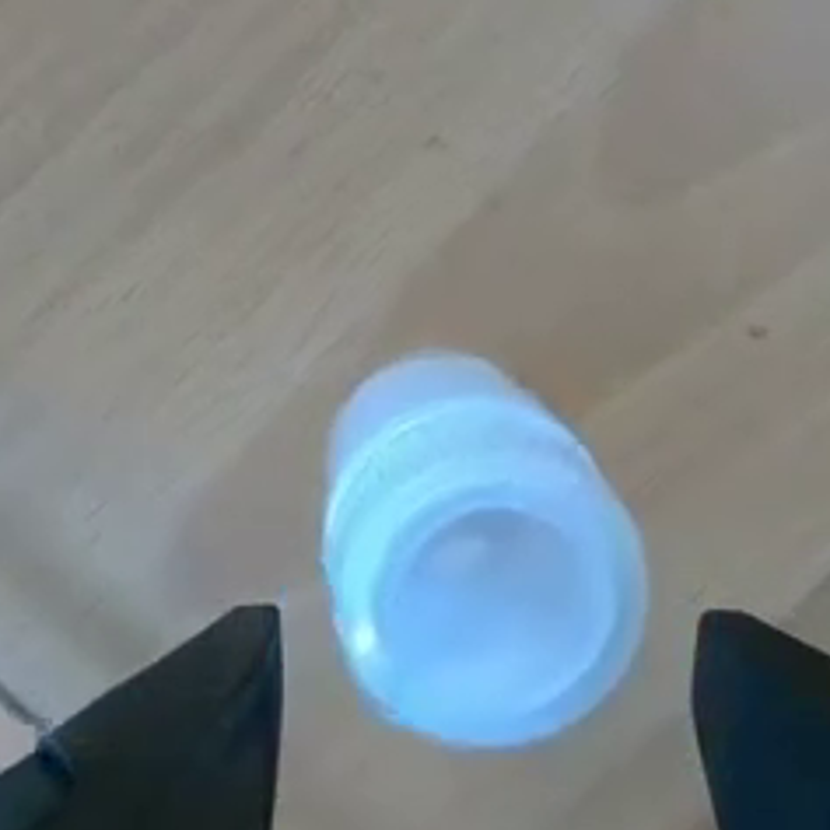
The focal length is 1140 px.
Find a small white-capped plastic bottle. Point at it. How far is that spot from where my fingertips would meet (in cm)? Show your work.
Where the fingertips would meet: pixel (511, 667), depth ≈ 11.0 cm
Small white-capped plastic bottle: pixel (481, 541), depth ≈ 11.1 cm
Ahead = object depth - fingertip depth = 11.1 - 11.0 = 0.1 cm
Right of the fingertips ≈ -0.3 cm
Down from the fingertips ≈ -1.2 cm
Total distance = √(ahead² + right² + down²) = √(0.1² + (-0.3)² + (-1.2)²) = 1.2 cm
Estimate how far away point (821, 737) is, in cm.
8.2
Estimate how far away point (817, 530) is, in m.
0.176
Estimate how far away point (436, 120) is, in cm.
15.9
